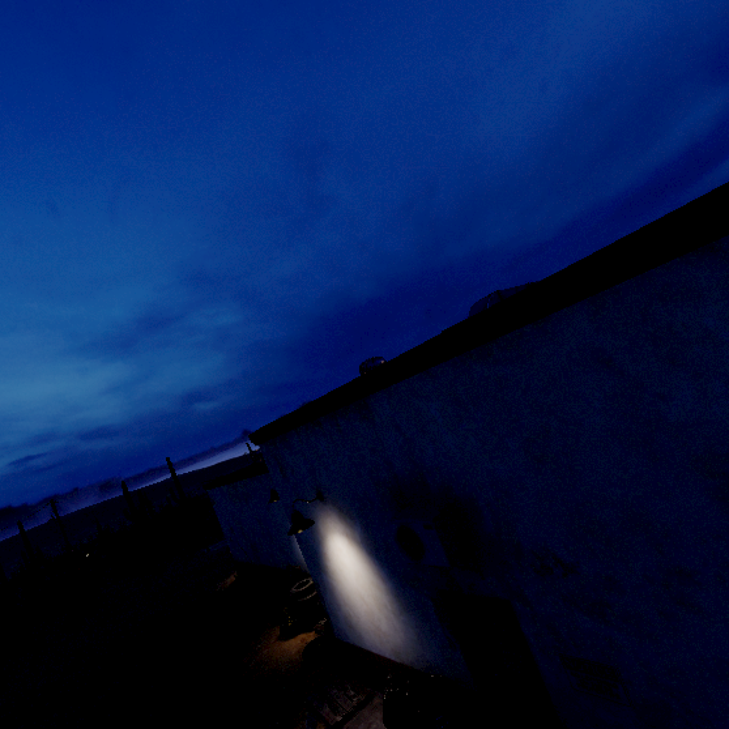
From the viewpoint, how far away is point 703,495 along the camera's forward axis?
2.75 meters

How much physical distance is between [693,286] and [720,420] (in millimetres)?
870

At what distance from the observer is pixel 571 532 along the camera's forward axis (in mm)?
3557

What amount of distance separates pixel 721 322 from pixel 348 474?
469 centimetres

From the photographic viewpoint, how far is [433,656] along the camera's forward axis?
5579mm

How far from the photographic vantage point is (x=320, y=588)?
777cm

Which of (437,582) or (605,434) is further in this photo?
(437,582)

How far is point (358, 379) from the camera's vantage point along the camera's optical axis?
5169mm

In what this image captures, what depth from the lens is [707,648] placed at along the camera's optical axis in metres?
2.94

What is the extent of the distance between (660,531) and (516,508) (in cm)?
120

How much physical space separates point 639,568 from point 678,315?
202cm

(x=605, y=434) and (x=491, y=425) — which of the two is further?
(x=491, y=425)

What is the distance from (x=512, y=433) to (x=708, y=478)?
1.44 m

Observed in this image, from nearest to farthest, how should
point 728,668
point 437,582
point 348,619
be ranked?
point 728,668
point 437,582
point 348,619

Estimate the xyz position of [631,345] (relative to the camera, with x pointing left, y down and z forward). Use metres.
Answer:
(-1.88, -0.13, 2.88)

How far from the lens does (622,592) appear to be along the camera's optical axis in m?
3.33

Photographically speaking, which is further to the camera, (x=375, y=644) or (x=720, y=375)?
(x=375, y=644)

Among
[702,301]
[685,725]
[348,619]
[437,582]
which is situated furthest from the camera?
[348,619]

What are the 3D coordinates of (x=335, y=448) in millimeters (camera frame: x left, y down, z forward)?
(425, 1263, 6141)

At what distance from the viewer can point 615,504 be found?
3211 mm

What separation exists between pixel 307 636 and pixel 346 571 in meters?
4.68

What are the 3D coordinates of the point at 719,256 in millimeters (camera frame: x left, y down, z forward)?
(-2090, -627, 2435)

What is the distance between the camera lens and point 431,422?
4522mm
